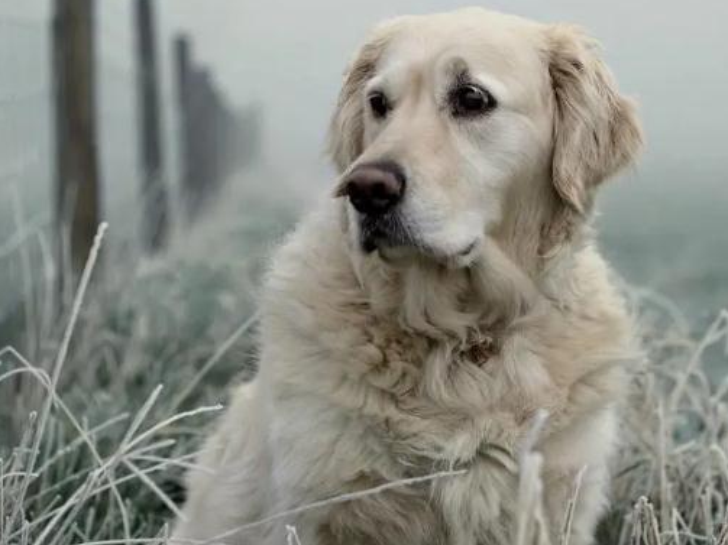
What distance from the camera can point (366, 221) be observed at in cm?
239

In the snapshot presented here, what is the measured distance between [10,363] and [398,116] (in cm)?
226

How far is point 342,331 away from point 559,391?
0.47 meters

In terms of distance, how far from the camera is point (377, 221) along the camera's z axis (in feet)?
7.76

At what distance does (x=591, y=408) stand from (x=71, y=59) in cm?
325

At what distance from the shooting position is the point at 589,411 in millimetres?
2452

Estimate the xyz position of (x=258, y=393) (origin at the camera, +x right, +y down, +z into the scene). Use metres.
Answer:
(-0.23, 0.27, 2.61)

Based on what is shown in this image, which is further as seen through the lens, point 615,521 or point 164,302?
point 164,302

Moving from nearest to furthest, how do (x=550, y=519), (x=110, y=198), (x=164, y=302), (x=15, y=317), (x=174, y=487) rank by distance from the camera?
(x=550, y=519) → (x=174, y=487) → (x=164, y=302) → (x=15, y=317) → (x=110, y=198)

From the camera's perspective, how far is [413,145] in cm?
240

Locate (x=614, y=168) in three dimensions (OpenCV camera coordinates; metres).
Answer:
(0.59, -0.25, 2.72)

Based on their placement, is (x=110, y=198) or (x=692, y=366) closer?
(x=692, y=366)

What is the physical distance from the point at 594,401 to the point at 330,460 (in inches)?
22.9

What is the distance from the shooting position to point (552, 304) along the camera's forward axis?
259 centimetres

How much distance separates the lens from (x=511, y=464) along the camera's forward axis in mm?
2340

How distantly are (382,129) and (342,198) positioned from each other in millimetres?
195

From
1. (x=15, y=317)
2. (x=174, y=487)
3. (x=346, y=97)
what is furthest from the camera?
(x=15, y=317)

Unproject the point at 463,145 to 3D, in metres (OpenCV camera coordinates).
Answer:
(0.22, -0.28, 2.51)

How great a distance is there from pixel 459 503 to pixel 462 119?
83cm

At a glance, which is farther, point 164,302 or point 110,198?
point 110,198

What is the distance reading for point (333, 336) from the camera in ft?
8.08

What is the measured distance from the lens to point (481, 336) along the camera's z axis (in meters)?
2.51

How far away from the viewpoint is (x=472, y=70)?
2549mm
